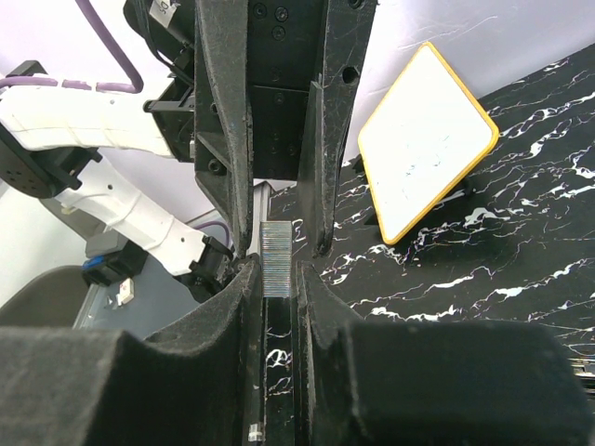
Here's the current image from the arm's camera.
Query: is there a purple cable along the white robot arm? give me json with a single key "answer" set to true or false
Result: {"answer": true}
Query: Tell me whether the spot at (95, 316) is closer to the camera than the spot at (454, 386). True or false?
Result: False.
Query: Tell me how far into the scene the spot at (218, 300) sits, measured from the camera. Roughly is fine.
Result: 98 millimeters.
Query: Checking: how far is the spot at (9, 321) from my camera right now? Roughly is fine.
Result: 1112 millimeters.
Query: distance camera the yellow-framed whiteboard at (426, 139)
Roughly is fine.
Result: 521 millimeters.
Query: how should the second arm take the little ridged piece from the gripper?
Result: close gently on its sides, then let the first gripper release
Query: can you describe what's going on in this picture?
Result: a dark gripper in the foreground is closed around a small silvery ridged object, with another black gripper on a white robot arm reaching in close to it from above. behind them is a black marble-patterned surface with a white board that has a yellow edge. the wall is pale, and some grey and dark items sit off to the left.
